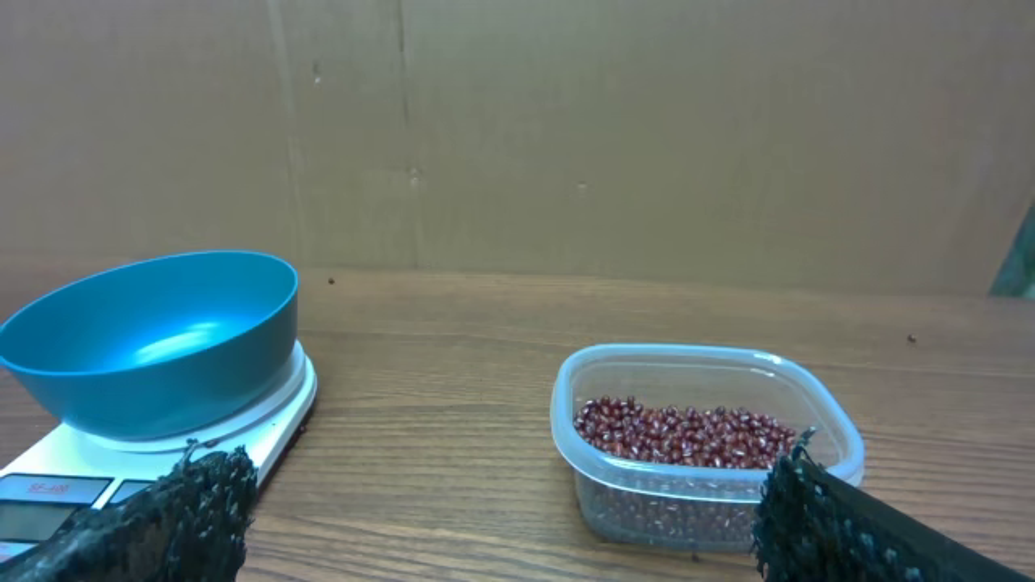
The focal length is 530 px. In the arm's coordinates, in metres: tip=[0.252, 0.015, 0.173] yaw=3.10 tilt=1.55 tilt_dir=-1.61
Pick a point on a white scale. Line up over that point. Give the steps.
White scale: at (81, 469)
Where the gripper would land: below the picture
Gap right in the picture ≈ -0.259 m
Gap up in the picture ≈ 0.162 m
Picture right, in the arm's axes = (cos(yaw), sin(yaw)) = (cos(3.10), sin(3.10)) = (-0.999, 0.042)
Picture up, in the arm's axes = (-sin(yaw), cos(yaw)) = (-0.042, -0.999)
Move = gap right × picture right + gap up × picture up = -0.259 × (-0.999, 0.042) + 0.162 × (-0.042, -0.999) = (0.252, -0.173) m
New position = tip + move = (0.252, 0.015) + (0.252, -0.173) = (0.504, -0.158) m
Length of the move = √(0.252² + (-0.173)²) = 0.306 m
Already lined up (within 0.02 m)? 0.306 ≥ 0.02, so no
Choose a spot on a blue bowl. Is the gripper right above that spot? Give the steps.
Blue bowl: at (149, 379)
Where the gripper would land: below the picture
Gap right in the picture ≈ -0.196 m
Gap up in the picture ≈ 0.159 m
Picture right, in the arm's axes = (cos(yaw), sin(yaw)) = (cos(3.10), sin(3.10)) = (-0.999, 0.042)
Picture up, in the arm's axes = (-sin(yaw), cos(yaw)) = (-0.042, -0.999)
Move = gap right × picture right + gap up × picture up = -0.196 × (-0.999, 0.042) + 0.159 × (-0.042, -0.999) = (0.189, -0.167) m
New position = tip + move = (0.252, 0.015) + (0.189, -0.167) = (0.441, -0.152) m
Length of the move = √(0.189² + (-0.167)²) = 0.252 m
Lined up (within 0.02 m)? 0.252 ≥ 0.02, so no
